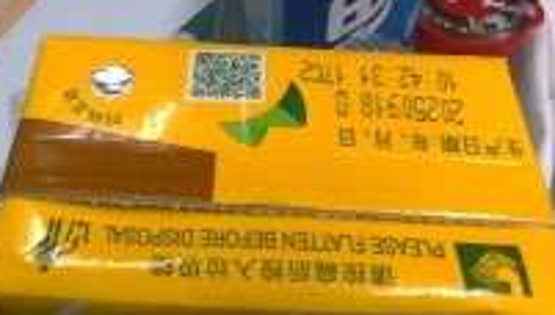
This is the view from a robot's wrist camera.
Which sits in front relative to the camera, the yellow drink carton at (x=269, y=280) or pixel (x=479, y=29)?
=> The yellow drink carton at (x=269, y=280).
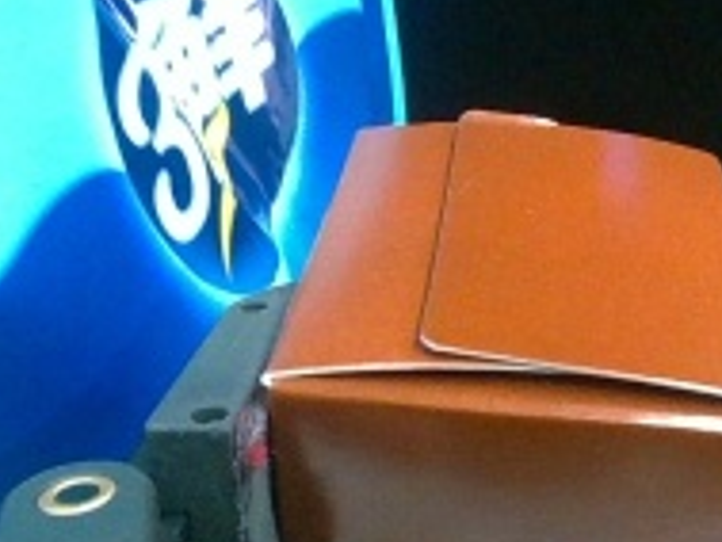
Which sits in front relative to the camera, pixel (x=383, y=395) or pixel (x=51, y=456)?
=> Pixel (x=383, y=395).
